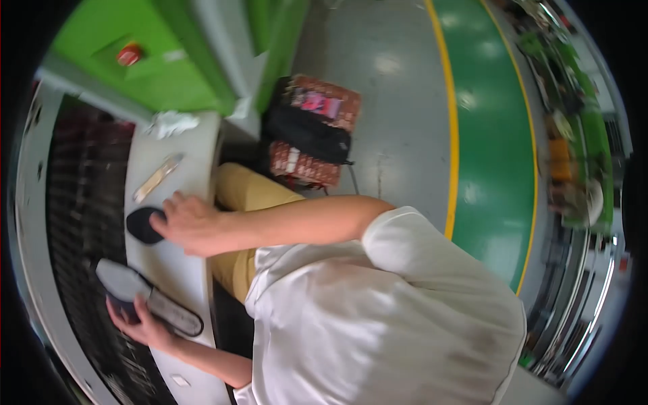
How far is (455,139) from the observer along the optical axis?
1211 millimetres

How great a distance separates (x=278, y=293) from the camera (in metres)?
0.350

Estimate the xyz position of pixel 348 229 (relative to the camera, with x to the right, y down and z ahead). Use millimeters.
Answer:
(40, 37, 315)

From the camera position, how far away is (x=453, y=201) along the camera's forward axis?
123.6cm

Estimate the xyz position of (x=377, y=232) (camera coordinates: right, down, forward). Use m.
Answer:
(0.075, 0.038, 0.279)

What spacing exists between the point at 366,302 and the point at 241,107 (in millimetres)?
421

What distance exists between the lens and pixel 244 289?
0.487 metres

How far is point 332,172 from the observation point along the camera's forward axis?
2.055 feet

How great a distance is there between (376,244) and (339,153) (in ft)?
1.278

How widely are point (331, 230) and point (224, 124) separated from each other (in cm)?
32.0

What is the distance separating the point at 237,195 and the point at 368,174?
0.842 m

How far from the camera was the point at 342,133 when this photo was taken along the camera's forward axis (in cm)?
58.0

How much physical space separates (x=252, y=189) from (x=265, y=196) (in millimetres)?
41

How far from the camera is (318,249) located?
1.408 feet

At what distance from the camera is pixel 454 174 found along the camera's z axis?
1242 mm

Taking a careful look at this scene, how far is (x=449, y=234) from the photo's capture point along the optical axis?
1216 millimetres

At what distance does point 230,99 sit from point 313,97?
28.7 centimetres

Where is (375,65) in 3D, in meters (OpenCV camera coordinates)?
(0.350, -0.922, 1.116)
